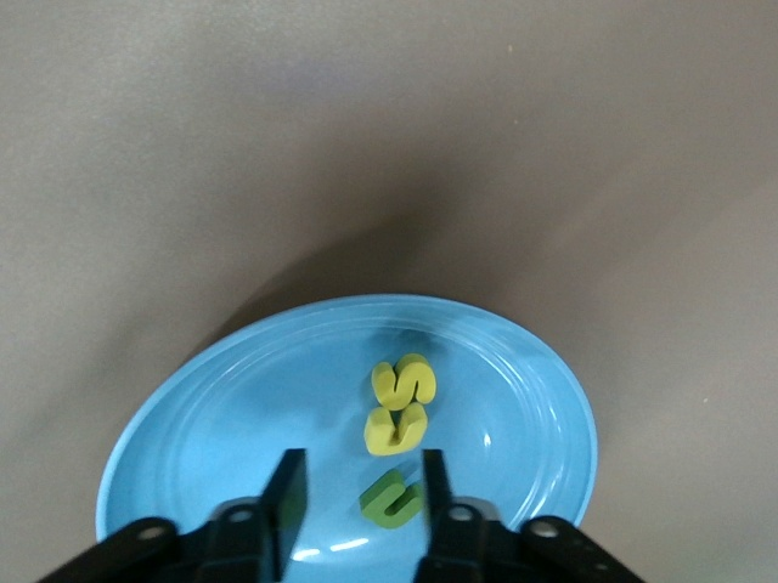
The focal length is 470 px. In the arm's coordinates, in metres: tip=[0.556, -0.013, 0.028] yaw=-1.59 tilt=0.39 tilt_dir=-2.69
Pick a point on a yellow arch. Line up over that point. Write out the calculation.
Yellow arch: pixel (400, 430)
Spot straight below the gripper: (353, 418)
Gap right in the image ≈ 0.018 m
Gap up in the image ≈ -0.002 m
Image right, in the arm's axes = (cos(yaw), sin(yaw)) = (cos(-1.59), sin(-1.59)) = (-0.019, -1.000)
Image up, in the arm's axes = (-sin(yaw), cos(yaw)) = (1.000, -0.019)
Move = gap right × image right + gap up × image up = 0.018 × (-0.019, -1.000) + (-0.002) × (1.000, -0.019) = (-0.002, -0.018) m
Target = tip + move = (0.556, -0.013) + (-0.002, -0.018) = (0.554, -0.031) m
Distance to move = √((-0.002)² + (-0.018)²) = 0.018 m
Lined up already (within 0.02 m)? 0.018 < 0.02, so yes
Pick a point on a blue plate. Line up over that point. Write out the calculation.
Blue plate: pixel (230, 413)
Spot straight below the gripper: (353, 418)
Gap right in the image ≈ -0.046 m
Gap up in the image ≈ 0.011 m
Image right, in the arm's axes = (cos(yaw), sin(yaw)) = (cos(-1.59), sin(-1.59)) = (-0.019, -1.000)
Image up, in the arm's axes = (-sin(yaw), cos(yaw)) = (1.000, -0.019)
Move = gap right × image right + gap up × image up = -0.046 × (-0.019, -1.000) + 0.011 × (1.000, -0.019) = (0.012, 0.046) m
Target = tip + move = (0.556, -0.013) + (0.012, 0.046) = (0.568, 0.033) m
Distance to move = √(0.012² + 0.046²) = 0.048 m
Lined up already (within 0.02 m)? 0.048 ≥ 0.02, so no
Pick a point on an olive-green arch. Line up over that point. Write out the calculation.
Olive-green arch: pixel (394, 498)
Spot straight below the gripper: (353, 418)
Gap right in the image ≈ 0.015 m
Gap up in the image ≈ -0.042 m
Image right, in the arm's axes = (cos(yaw), sin(yaw)) = (cos(-1.59), sin(-1.59)) = (-0.019, -1.000)
Image up, in the arm's axes = (-sin(yaw), cos(yaw)) = (1.000, -0.019)
Move = gap right × image right + gap up × image up = 0.015 × (-0.019, -1.000) + (-0.042) × (1.000, -0.019) = (-0.042, -0.014) m
Target = tip + move = (0.556, -0.013) + (-0.042, -0.014) = (0.514, -0.027) m
Distance to move = √((-0.042)² + (-0.014)²) = 0.044 m
Lined up already (within 0.02 m)? 0.044 ≥ 0.02, so no
